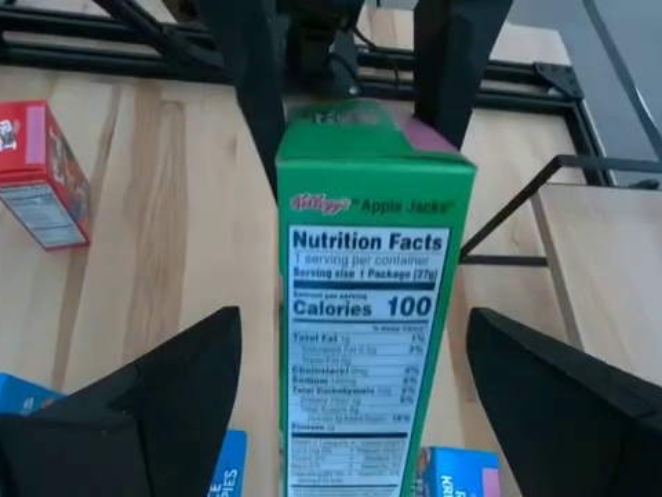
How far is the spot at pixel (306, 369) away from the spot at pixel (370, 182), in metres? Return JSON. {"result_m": 0.052}
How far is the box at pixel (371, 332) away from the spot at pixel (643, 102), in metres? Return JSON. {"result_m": 2.458}
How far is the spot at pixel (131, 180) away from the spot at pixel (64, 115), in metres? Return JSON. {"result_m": 0.116}
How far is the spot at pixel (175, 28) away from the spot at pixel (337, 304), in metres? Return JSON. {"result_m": 0.534}
